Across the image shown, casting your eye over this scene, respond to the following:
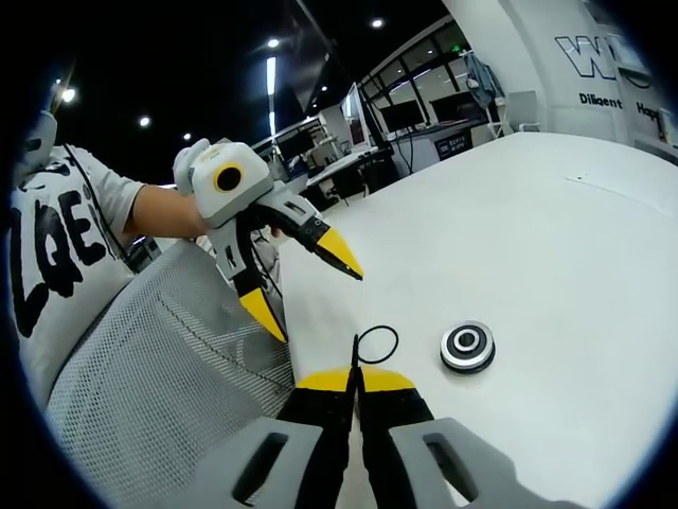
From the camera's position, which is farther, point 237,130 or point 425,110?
point 237,130

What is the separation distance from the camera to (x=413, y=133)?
2.122 m

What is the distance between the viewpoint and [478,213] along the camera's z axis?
313 millimetres

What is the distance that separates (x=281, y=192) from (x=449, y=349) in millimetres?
207

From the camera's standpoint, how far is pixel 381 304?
247 millimetres

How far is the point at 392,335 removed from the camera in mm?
204

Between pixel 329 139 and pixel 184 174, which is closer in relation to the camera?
pixel 184 174

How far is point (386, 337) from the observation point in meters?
0.206

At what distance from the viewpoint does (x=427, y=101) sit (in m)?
2.953

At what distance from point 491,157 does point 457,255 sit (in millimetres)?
507

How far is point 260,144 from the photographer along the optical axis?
422.2cm

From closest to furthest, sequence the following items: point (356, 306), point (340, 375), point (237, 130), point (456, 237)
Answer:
point (340, 375)
point (356, 306)
point (456, 237)
point (237, 130)

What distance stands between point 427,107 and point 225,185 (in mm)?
4134

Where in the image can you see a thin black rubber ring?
(395, 343)

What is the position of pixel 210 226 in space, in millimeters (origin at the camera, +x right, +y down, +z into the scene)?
(-135, -34, 188)

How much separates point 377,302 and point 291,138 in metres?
3.637

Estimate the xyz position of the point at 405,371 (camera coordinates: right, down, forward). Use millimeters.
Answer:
(47, 92, 166)

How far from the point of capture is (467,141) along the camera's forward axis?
1.794 m
